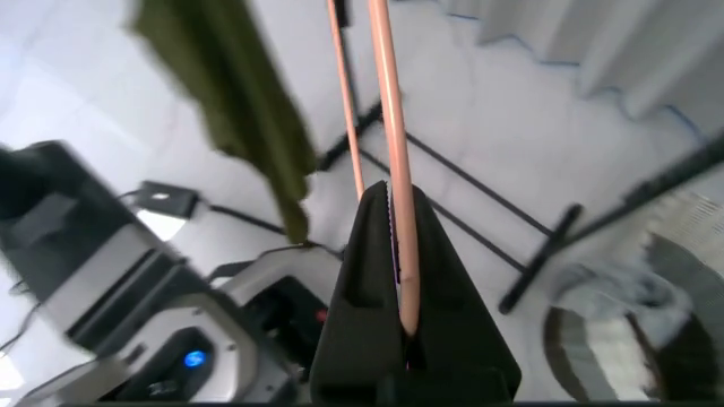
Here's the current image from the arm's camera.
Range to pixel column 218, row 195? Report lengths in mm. 1281 mm
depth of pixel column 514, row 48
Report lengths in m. 1.343 m
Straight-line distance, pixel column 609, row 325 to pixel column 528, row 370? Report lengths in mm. 428 mm
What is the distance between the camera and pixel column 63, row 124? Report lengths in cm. 147.2 cm
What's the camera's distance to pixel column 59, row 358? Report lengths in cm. 111.3 cm
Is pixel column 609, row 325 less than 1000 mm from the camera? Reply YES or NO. YES
